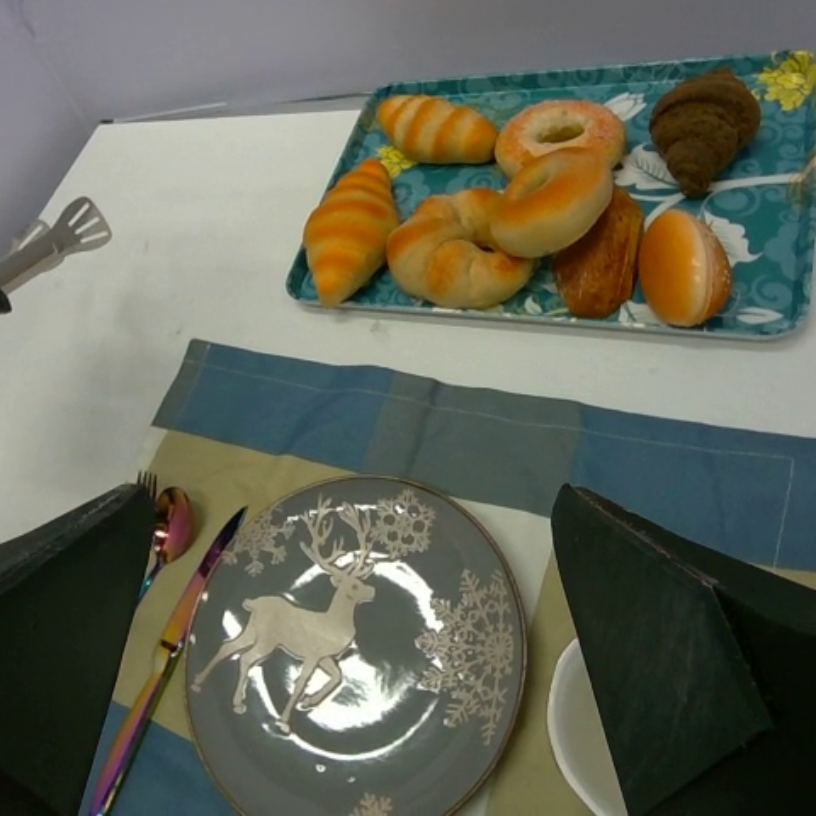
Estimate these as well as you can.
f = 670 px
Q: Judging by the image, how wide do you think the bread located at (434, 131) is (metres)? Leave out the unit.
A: 0.054
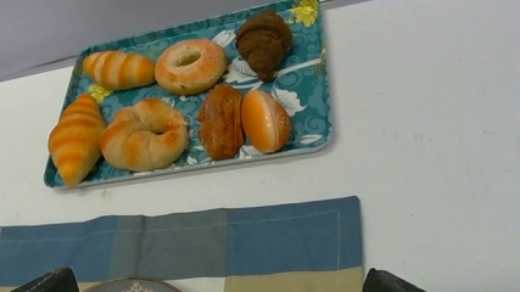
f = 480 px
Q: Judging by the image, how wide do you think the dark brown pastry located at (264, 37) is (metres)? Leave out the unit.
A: 0.066
